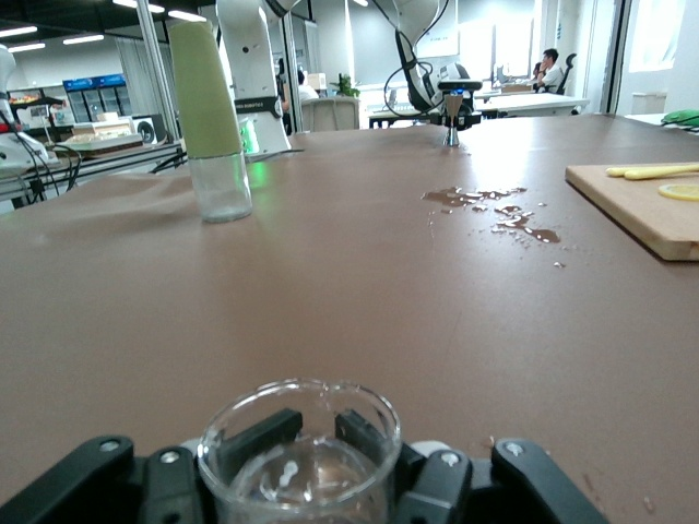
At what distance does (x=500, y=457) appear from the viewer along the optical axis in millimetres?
105

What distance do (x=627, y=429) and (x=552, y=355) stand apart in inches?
2.26

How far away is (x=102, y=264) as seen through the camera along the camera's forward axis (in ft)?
1.43

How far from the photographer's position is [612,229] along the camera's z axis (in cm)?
40.8

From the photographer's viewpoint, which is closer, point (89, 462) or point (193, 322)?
point (89, 462)

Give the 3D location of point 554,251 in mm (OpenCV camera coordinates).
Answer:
(177, -11, 369)

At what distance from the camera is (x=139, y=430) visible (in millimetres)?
205

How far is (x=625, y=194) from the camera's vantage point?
1.471 feet

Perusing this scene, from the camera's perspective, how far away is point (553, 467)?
0.10 meters

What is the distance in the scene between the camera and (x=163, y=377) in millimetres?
245

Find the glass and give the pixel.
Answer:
(301, 452)

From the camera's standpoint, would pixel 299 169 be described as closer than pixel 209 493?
No

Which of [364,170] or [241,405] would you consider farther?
[364,170]

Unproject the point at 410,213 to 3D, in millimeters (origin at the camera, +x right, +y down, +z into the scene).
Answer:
(71, -61, 515)

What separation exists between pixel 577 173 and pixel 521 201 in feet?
0.37

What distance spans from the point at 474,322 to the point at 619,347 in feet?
0.27

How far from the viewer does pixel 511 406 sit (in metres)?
0.20

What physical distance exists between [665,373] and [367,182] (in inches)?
21.35
